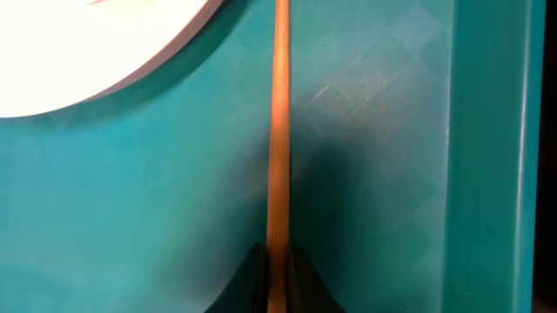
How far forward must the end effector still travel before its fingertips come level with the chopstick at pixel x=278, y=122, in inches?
Something like 0.9 inches.
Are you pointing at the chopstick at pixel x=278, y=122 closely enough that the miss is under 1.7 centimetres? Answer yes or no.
no
